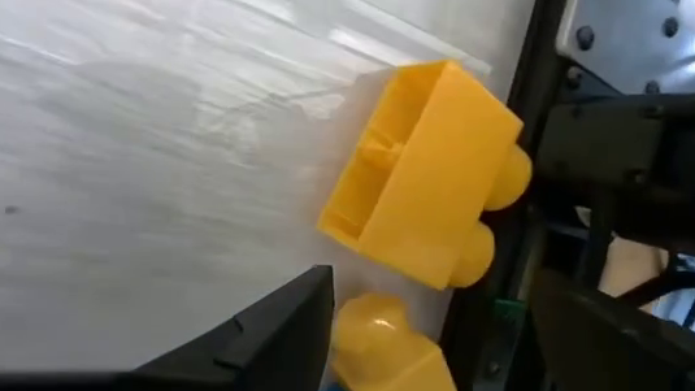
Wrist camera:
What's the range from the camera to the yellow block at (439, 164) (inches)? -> 5.4 inches from the camera.
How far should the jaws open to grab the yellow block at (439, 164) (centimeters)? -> Around 6.0 centimeters, I'd say.
